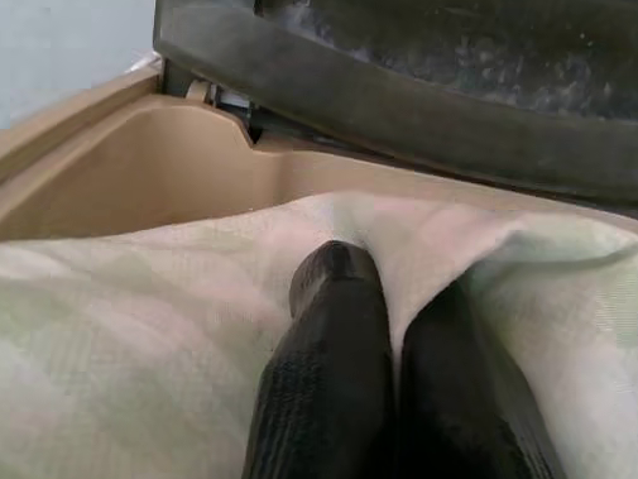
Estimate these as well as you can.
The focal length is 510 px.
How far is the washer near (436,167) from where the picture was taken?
Roughly 31.7 cm
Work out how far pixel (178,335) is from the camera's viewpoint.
Roughly 8.1 cm
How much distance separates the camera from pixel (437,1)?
Roughly 32.9 cm
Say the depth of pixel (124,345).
Roughly 7.5 cm
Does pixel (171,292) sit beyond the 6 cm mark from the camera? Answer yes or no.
Yes
